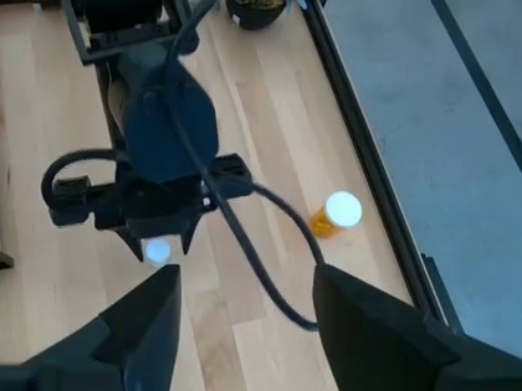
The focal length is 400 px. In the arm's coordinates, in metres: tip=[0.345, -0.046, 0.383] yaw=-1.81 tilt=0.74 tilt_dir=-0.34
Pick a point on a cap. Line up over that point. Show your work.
Cap: pixel (343, 205)
Going straight down, the gripper lands at: (181, 356)
Offset right in the image ≈ 0.189 m
Offset up in the image ≈ 0.173 m
Image right, in the arm's axes = (cos(yaw), sin(yaw)) = (cos(-1.81), sin(-1.81)) = (-0.237, -0.972)
Image up, in the arm's axes = (-sin(yaw), cos(yaw)) = (0.972, -0.237)
Move = offset right × image right + offset up × image up = 0.189 × (-0.237, -0.972) + 0.173 × (0.972, -0.237) = (0.123, -0.225) m
Goal = tip + move = (0.345, -0.046) + (0.123, -0.225) = (0.468, -0.271) m
Distance to move = √(0.123² + (-0.225)²) = 0.256 m
Lined up before the move (within 0.02 m)? 0.256 ≥ 0.02, so no
